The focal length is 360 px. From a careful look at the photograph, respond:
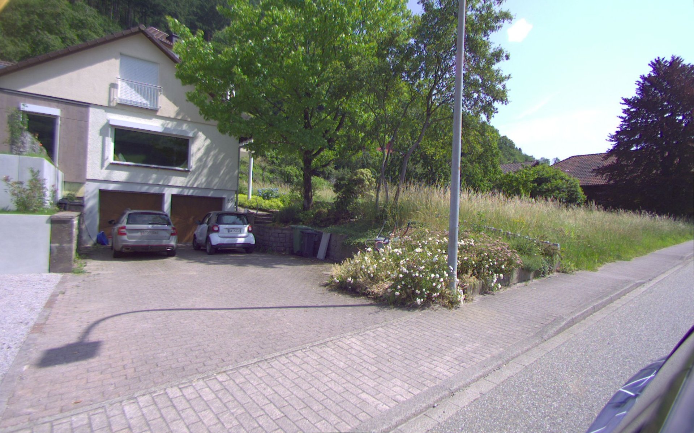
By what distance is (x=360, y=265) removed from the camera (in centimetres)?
667

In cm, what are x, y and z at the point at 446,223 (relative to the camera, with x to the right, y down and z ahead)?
(301, 32, 1036)

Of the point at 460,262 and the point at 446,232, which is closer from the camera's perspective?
the point at 460,262

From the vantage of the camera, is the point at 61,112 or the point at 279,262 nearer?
the point at 279,262

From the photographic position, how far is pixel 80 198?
1399cm

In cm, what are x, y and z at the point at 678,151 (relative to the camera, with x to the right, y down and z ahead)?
(2688, -473, 2870)

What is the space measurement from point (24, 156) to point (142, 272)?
4.25 m

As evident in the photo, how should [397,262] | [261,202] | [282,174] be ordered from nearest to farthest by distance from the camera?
[397,262] < [261,202] < [282,174]

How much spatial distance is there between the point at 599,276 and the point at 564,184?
112 ft

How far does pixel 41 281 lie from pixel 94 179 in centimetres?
874

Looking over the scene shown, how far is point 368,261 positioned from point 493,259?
2257 millimetres

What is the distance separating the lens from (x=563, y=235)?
10.4 meters

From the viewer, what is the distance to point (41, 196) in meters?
8.87

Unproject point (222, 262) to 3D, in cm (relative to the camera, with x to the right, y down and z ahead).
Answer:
(-350, 140, 1048)

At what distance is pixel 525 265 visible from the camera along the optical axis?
7080mm

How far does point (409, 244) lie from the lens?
7.20m

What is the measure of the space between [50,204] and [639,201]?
42575mm

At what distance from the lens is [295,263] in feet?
35.2

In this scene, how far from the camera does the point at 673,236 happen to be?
17220mm

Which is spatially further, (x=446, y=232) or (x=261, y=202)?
(x=261, y=202)

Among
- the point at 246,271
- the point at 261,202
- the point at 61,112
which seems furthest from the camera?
the point at 261,202

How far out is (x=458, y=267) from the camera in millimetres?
6239

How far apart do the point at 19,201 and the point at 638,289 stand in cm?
1317
